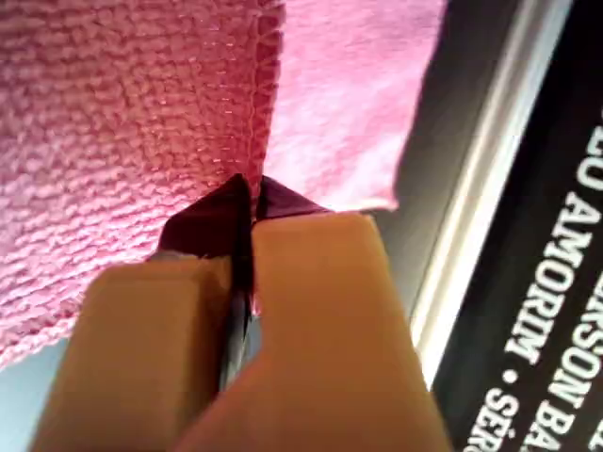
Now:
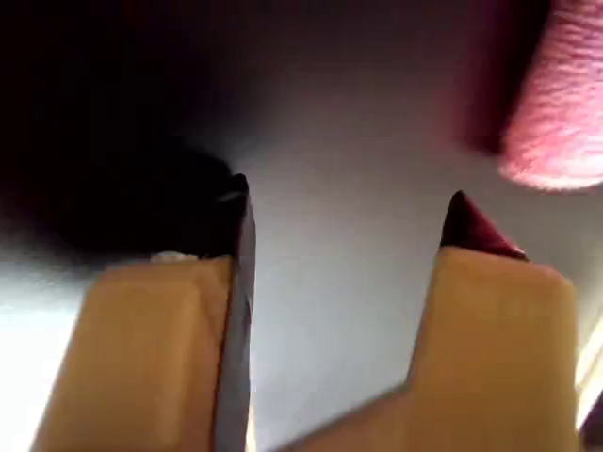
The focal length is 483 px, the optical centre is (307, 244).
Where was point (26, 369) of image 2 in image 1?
out of view
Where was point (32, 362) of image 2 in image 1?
out of view
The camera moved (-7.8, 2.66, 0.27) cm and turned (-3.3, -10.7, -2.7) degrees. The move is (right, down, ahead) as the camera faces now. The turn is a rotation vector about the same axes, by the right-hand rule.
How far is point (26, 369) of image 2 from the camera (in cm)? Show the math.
Same point in image 1: out of view, so can't triangulate
Estimated depth: about 14.8 cm
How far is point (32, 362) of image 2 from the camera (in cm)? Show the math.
Same point in image 1: out of view, so can't triangulate
Estimated depth: about 14.8 cm
